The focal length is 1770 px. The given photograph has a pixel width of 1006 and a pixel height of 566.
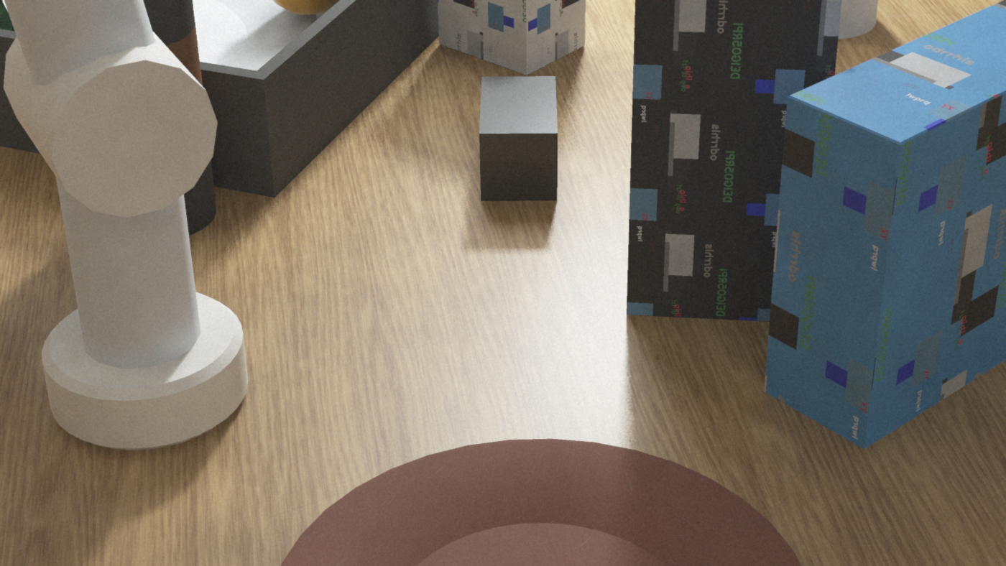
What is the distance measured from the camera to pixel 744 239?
2.884ft

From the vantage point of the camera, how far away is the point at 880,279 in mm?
764

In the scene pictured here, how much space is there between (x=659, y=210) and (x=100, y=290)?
0.27 metres

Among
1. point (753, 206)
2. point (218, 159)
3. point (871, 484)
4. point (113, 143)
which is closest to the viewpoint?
point (113, 143)

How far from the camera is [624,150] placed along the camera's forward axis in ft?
3.50

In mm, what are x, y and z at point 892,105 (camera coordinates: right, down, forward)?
(167, -76, 758)

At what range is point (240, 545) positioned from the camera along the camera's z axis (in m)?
0.76

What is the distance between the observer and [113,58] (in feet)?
2.40

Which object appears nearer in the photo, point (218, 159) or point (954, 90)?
point (954, 90)

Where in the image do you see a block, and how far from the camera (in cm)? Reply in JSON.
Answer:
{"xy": [518, 138], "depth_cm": 99.3}

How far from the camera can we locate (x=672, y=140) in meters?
0.85

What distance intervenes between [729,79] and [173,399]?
0.30 metres

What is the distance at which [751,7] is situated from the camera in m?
0.81

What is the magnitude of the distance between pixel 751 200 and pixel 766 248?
2.9 cm

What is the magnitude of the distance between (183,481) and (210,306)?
98 mm

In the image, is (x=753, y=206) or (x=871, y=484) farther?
(x=753, y=206)

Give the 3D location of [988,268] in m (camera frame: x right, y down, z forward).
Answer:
(0.225, -0.007, 0.822)

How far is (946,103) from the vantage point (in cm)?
75.8
